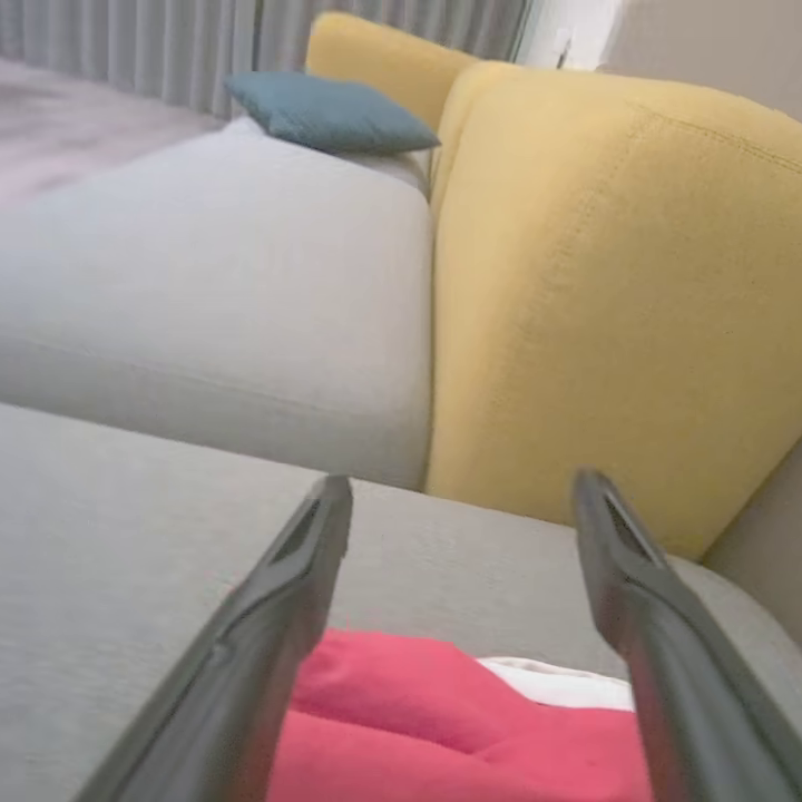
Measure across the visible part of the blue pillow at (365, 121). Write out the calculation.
Physical span ≈ 55.1 cm
Edge pixels: (235, 98), (436, 134)
Span in the image = √((436 - 235)² + (134 - 98)²) = 204 px
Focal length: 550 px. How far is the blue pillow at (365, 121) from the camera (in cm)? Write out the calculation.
Distance from the camera = focal length × physical span / span in the image = 550 × 55.1 / 204 = 148.6 cm
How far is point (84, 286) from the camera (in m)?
0.533
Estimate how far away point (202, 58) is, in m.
2.986
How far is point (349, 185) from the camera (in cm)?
114.9
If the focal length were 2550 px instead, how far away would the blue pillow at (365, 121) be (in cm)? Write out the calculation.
Distance from the camera = focal length × physical span / span in the image = 2550 × 55.1 / 204 = 688.8 cm
